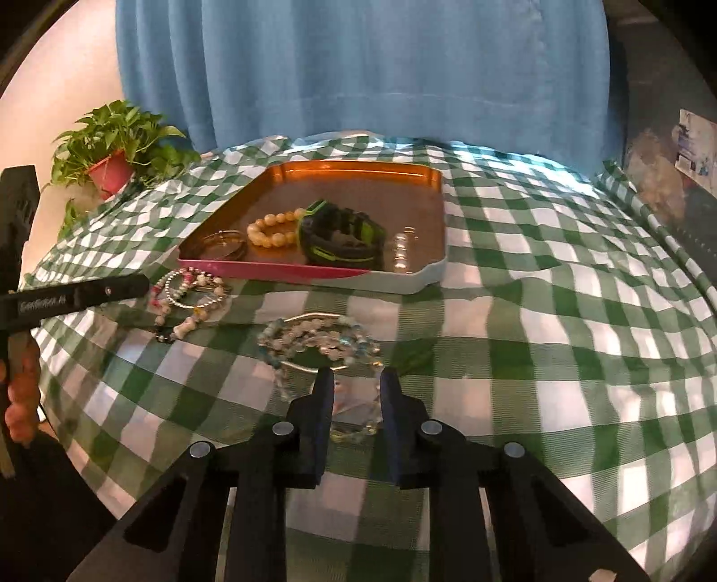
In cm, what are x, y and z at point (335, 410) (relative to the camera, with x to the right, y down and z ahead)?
(-1.1, 5.3, 13.0)

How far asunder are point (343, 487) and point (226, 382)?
0.089 meters

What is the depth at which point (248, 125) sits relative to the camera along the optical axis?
0.525 m

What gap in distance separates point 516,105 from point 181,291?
1.815ft

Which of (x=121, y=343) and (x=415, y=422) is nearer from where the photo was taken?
(x=415, y=422)

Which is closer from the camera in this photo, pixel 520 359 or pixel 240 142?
pixel 520 359

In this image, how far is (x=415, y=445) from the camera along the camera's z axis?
0.068 meters

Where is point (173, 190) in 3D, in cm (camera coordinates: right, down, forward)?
(-35.9, -22.3, 41.5)

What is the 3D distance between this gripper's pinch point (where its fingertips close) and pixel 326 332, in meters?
0.042

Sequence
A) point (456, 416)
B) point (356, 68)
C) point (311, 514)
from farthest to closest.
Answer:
point (356, 68) > point (456, 416) > point (311, 514)

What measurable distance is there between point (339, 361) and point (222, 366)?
0.238 ft

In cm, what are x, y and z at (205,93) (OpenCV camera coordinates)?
(-37.8, -52.6, 45.5)

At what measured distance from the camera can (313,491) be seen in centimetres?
10.1

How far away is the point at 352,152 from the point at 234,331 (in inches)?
16.72

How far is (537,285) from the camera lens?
16.8 cm

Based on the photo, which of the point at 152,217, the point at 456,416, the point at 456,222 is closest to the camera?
the point at 456,416

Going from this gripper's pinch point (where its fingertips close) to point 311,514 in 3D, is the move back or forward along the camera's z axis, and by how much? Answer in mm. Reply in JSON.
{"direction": "back", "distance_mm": 36}

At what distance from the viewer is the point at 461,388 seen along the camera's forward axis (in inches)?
5.14

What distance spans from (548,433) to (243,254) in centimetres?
26.6

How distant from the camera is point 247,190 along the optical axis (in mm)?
325

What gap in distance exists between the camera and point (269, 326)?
16.8cm

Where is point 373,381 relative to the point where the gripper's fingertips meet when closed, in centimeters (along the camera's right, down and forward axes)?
(0.7, 0.4, 1.0)

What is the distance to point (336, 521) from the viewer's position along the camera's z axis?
0.297 feet

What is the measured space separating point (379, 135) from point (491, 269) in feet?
1.398

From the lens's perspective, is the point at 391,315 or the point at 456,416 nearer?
the point at 456,416

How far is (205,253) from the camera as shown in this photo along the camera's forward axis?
0.810ft

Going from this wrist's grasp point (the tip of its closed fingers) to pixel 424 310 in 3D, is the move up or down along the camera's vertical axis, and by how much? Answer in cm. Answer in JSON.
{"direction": "up", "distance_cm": 3.3}
